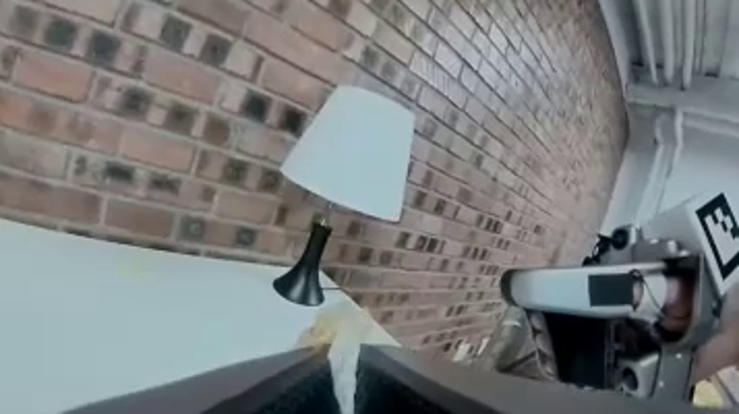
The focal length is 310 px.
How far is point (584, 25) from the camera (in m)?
1.216
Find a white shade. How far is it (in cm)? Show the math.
Position in the image: (352, 158)
Opposite edges: (335, 203), (378, 96)
Span in the image = sqrt((378 - 335)^2 + (203 - 96)^2) = 115 px
Real span: about 17.2 cm
Distance = focal length * real span / span in the image = 310 * 17.2 / 115 = 46.4 cm
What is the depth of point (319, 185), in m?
0.436
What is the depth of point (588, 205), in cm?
196.2
